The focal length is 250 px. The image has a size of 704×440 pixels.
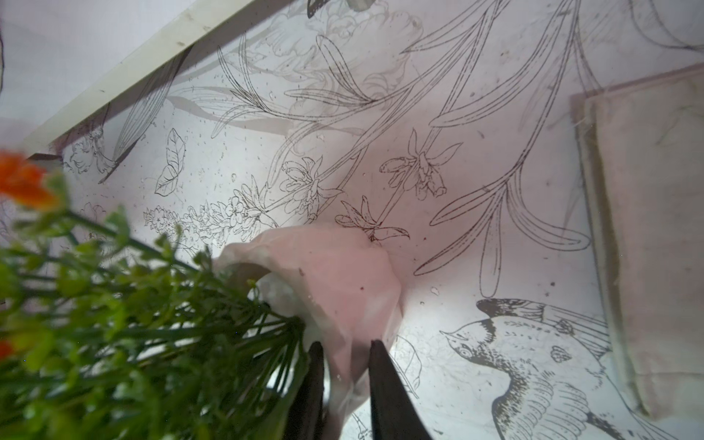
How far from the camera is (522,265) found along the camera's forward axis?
125mm

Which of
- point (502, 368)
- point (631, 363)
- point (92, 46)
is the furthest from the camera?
point (92, 46)

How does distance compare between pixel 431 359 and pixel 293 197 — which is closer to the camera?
pixel 431 359

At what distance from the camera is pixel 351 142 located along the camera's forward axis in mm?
163

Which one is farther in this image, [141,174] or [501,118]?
[141,174]

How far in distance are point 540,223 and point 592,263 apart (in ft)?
0.085

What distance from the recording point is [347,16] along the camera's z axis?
6.36 inches

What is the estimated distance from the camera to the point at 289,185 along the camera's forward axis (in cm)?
18.5

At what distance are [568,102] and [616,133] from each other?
0.025m

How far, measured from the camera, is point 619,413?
112 mm

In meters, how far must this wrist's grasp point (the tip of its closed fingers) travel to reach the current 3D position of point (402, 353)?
0.073

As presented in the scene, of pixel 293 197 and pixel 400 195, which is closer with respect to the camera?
pixel 400 195

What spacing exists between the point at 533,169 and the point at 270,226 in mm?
170

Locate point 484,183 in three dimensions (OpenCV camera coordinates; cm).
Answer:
(7.4, -1.6, 13.2)

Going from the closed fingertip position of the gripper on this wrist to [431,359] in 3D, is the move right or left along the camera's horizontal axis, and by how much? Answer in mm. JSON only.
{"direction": "right", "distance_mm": 50}

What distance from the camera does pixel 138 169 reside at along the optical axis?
10.46 inches

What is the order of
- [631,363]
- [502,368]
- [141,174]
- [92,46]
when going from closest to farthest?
[631,363]
[502,368]
[92,46]
[141,174]

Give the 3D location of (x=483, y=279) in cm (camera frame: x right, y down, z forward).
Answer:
(7.5, 3.2, 13.3)

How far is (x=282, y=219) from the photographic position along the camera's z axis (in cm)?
18.8

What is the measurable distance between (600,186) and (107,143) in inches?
17.32

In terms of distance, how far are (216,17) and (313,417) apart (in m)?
0.177

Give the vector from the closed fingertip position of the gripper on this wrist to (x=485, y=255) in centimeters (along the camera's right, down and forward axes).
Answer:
(7.4, -3.1, 3.7)

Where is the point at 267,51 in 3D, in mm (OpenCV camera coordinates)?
(-59, -117, 190)

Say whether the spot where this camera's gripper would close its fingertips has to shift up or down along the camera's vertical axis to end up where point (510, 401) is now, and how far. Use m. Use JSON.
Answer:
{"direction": "down", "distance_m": 0.040}

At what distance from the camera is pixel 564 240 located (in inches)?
4.65

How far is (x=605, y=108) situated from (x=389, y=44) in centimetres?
11.0

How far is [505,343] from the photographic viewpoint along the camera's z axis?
129 millimetres
